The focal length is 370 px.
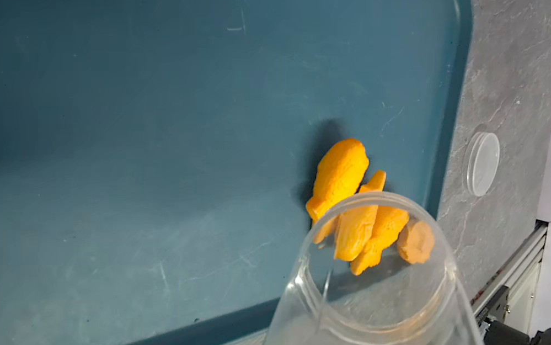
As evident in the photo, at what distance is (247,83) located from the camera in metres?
0.180

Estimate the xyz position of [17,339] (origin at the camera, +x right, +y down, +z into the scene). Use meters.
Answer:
(-0.085, 0.054, 0.146)

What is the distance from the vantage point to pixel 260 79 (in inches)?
7.23

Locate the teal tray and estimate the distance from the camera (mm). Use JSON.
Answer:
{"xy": [84, 77], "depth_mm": 144}

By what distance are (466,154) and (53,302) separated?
1.092ft

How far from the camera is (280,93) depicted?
191mm

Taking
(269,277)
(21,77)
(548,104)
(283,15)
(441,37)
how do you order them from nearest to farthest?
(21,77) → (283,15) → (269,277) → (441,37) → (548,104)

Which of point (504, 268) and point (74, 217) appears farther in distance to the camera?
point (504, 268)

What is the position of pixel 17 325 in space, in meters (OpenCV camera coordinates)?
(-0.084, 0.050, 0.146)

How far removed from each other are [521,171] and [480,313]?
19.7 centimetres

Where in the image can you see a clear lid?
(483, 163)

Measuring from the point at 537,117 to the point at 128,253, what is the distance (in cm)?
52.8

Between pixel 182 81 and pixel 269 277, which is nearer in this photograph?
pixel 182 81

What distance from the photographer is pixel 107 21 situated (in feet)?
0.477

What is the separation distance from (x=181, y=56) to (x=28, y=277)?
9.0 centimetres

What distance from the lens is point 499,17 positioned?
0.329 meters

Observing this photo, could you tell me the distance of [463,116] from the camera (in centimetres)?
32.2

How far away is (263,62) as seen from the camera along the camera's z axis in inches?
7.17

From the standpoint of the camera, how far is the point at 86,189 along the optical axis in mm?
150
